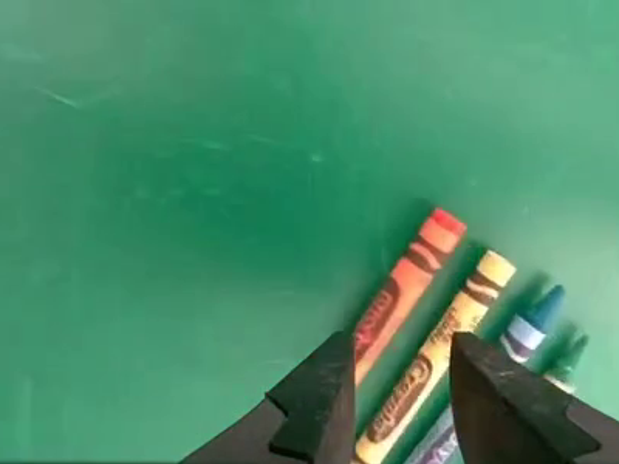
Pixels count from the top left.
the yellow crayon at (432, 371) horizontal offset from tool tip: right: 0.7 centimetres
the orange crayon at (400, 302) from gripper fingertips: 2.0 centimetres
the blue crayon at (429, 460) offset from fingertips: right: 0.8 centimetres, down: 4.5 centimetres, forward: 2.1 centimetres
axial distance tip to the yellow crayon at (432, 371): 1.9 centimetres
